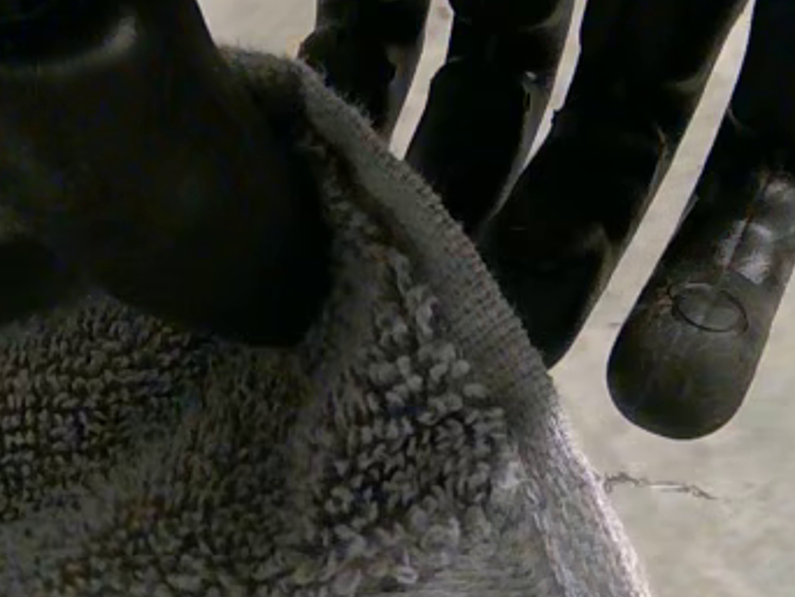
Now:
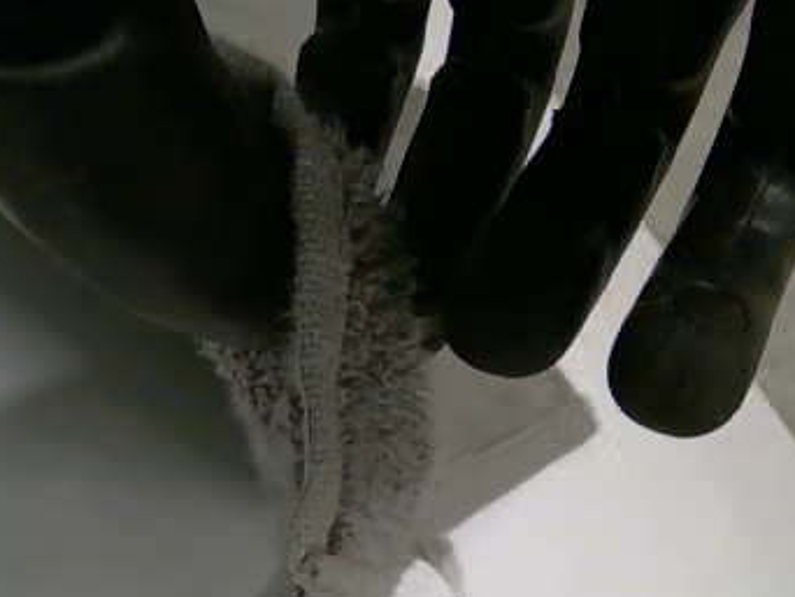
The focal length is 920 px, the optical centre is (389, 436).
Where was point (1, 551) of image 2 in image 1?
out of view
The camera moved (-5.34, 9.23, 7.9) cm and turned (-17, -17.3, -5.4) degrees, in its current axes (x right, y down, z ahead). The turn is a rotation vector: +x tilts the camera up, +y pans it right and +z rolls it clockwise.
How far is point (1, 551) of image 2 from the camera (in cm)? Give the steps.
Same point in image 1: out of view, so can't triangulate
Depth by eye: about 23.1 cm
